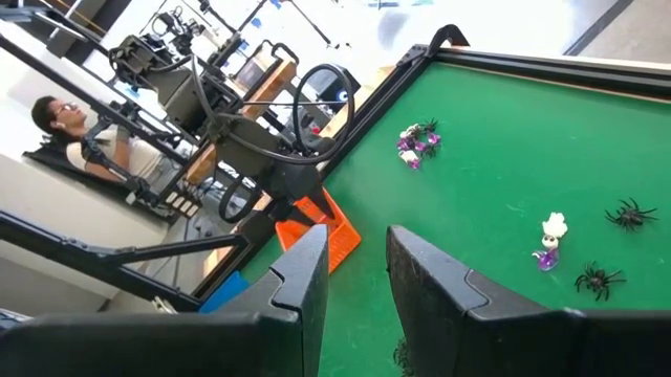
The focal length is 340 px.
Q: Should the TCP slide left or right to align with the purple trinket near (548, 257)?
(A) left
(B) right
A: B
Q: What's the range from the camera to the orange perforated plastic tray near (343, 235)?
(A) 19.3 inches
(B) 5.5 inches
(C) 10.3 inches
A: A
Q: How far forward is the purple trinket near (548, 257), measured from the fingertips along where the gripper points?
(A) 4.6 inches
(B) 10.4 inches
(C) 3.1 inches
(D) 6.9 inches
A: D
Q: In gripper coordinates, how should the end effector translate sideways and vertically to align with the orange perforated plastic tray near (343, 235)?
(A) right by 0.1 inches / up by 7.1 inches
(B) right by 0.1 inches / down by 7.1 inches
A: B
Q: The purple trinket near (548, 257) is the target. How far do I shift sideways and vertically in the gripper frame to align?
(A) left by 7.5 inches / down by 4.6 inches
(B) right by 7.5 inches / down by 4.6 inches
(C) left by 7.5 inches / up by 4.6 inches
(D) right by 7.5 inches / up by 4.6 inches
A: B
